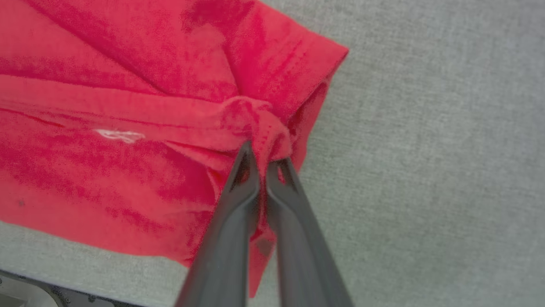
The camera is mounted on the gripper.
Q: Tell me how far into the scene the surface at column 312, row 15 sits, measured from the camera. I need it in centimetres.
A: The surface at column 312, row 15 sits about 12.4 centimetres away.
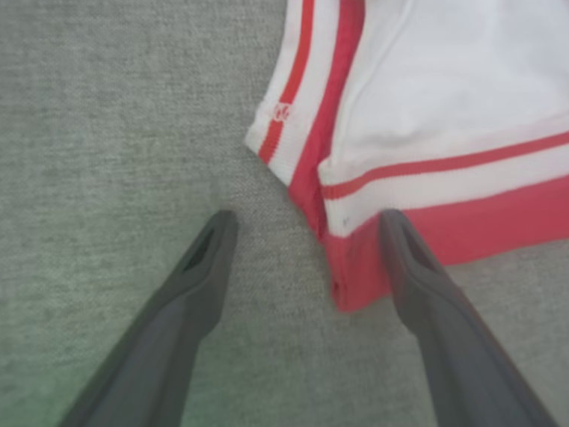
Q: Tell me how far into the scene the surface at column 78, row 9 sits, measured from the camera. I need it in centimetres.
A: The surface at column 78, row 9 sits about 10.4 centimetres away.
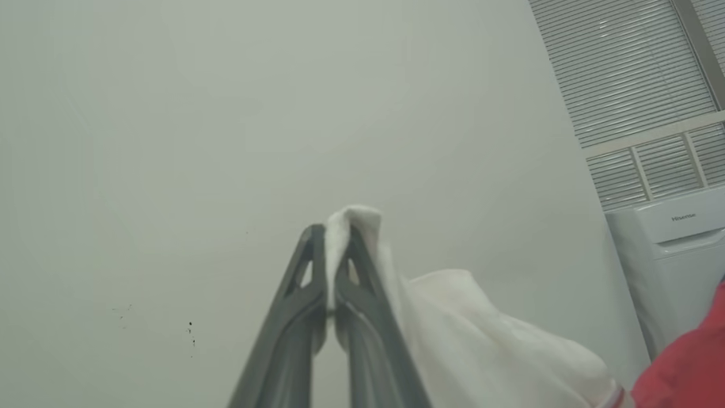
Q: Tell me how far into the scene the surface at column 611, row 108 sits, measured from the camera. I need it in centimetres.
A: The surface at column 611, row 108 sits about 122.3 centimetres away.
